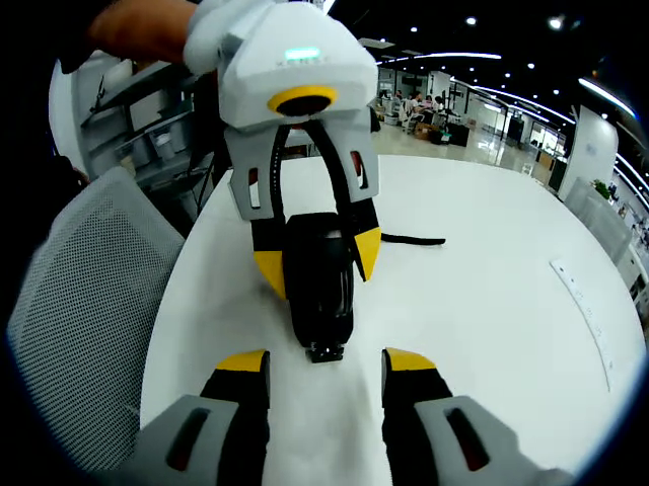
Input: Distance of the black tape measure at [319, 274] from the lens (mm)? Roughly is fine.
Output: ~131 mm
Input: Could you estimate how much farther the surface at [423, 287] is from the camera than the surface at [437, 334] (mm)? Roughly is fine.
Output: ~41 mm
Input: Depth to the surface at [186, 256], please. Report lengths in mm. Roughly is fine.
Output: ~242 mm
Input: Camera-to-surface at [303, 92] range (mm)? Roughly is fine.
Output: ~63 mm
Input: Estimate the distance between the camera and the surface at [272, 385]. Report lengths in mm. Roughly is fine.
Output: ~137 mm
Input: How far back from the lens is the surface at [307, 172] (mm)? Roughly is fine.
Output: ~424 mm
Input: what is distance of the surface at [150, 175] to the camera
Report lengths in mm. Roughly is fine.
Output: ~809 mm
